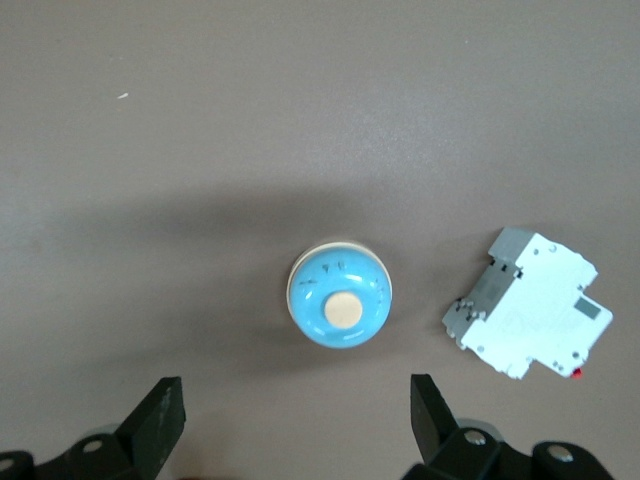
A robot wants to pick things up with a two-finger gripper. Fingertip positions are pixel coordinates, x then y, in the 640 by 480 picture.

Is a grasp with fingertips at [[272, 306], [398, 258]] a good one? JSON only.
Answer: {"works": true}

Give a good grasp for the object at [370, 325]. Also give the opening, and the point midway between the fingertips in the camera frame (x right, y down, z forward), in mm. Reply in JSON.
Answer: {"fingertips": [[274, 302], [403, 276]], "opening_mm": 79, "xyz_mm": [10, 29, 232]}

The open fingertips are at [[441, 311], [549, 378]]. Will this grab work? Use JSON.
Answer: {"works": true}

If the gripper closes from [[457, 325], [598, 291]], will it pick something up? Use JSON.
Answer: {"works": false, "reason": "finger_hits_object"}

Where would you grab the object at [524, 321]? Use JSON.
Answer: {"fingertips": [[484, 365], [566, 243]]}

